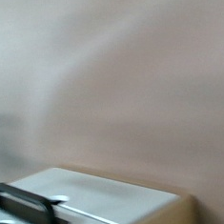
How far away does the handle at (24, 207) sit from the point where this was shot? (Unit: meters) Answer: 0.52 m
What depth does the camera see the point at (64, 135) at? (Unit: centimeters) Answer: 73 cm
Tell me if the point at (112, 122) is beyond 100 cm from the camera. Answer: No
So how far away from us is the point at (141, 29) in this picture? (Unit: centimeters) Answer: 50 cm
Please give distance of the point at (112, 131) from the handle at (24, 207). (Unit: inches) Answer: 7 in
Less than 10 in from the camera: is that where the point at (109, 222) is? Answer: No
